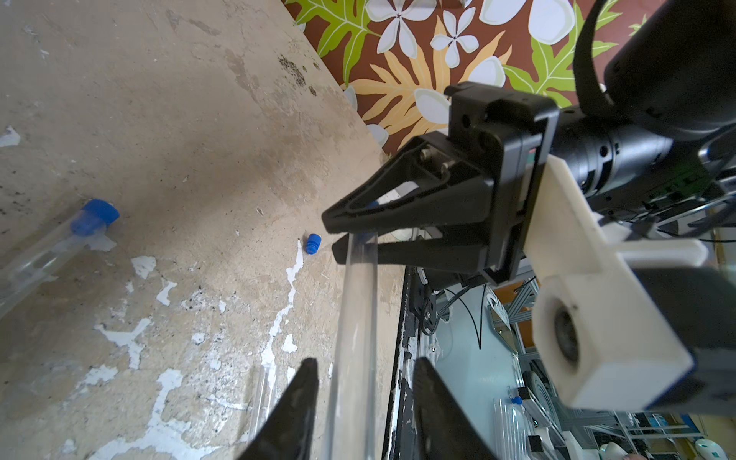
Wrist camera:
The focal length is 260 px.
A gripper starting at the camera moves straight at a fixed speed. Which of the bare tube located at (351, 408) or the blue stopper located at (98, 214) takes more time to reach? the blue stopper
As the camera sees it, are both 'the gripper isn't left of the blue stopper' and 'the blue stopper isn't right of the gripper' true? yes
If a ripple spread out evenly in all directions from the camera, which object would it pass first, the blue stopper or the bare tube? the bare tube
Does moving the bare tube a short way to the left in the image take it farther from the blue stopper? no
